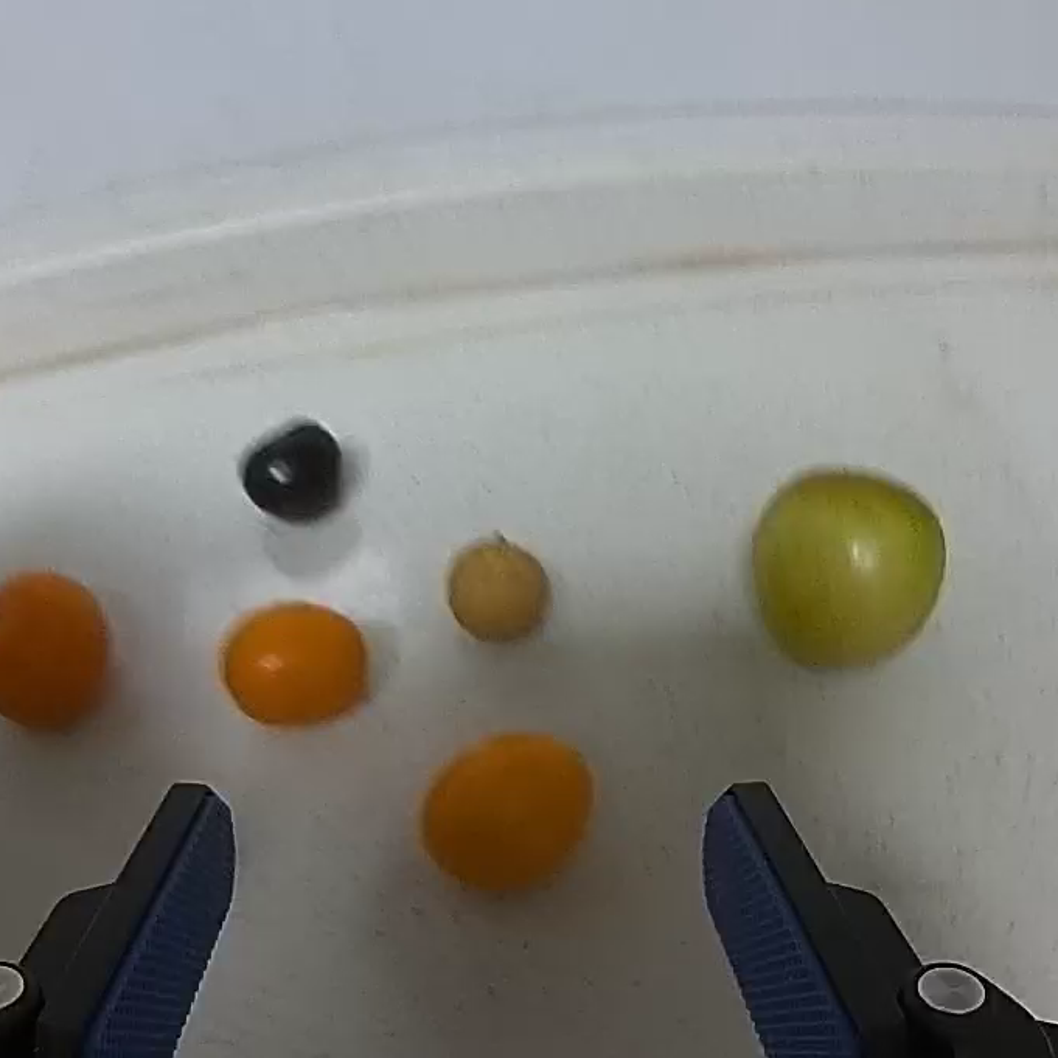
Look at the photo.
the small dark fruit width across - 30 millimeters
